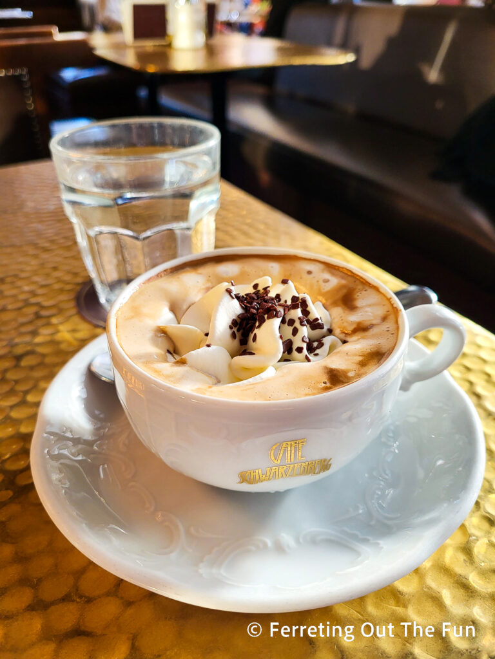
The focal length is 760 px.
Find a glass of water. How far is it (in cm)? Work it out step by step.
Position in the image: (138, 194)
Edges: (88, 271), (187, 120)
Size in the image = √((187 - 88)² + (271 - 120)²) = 181 px
True size ≈ 8.8 cm
Depth = focal length · true size / size in the image = 760 · 8.8 / 181 = 37.0 cm
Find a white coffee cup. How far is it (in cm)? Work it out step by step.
Position in the image: (273, 423)
Edges: (136, 429), (458, 355)
Size in the image = √((458 - 136)² + (429 - 355)²) = 330 px
True size ≈ 10.1 cm
Depth = focal length · true size / size in the image = 760 · 10.1 / 330 = 23.3 cm
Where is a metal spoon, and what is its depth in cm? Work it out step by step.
Position in the image: (405, 298)
Edges: (90, 369), (434, 293)
Size in the image = √((434 - 90)² + (369 - 293)²) = 352 px
True size ≈ 13.9 cm
Depth = focal length · true size / size in the image = 760 · 13.9 / 352 = 30.0 cm
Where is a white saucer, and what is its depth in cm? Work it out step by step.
Position in the image: (255, 527)
Edges: (41, 497), (470, 507)
Size in the image = √((470 - 41)² + (507 - 497)²) = 429 px
True size ≈ 13.8 cm
Depth = focal length · true size / size in the image = 760 · 13.8 / 429 = 24.4 cm
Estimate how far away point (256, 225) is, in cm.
46.0
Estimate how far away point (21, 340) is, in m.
0.35
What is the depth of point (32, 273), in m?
0.41
